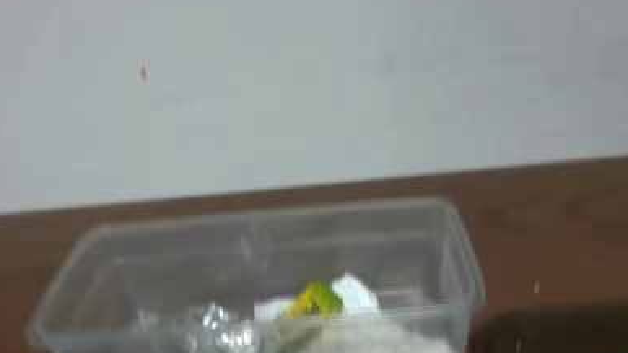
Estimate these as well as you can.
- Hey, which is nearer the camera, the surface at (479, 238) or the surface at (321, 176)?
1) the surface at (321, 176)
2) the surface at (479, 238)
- 2) the surface at (479, 238)
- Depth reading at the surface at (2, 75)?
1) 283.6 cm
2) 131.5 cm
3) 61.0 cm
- 3) 61.0 cm
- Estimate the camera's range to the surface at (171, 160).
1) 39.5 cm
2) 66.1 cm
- 2) 66.1 cm
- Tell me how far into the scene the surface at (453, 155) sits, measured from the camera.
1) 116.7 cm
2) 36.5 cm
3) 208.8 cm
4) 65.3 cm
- 4) 65.3 cm
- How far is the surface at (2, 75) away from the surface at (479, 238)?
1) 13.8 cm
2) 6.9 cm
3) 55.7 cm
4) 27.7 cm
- 3) 55.7 cm
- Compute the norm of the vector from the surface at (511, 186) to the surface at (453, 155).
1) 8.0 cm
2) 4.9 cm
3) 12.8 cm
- 1) 8.0 cm
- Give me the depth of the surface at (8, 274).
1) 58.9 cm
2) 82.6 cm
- 1) 58.9 cm
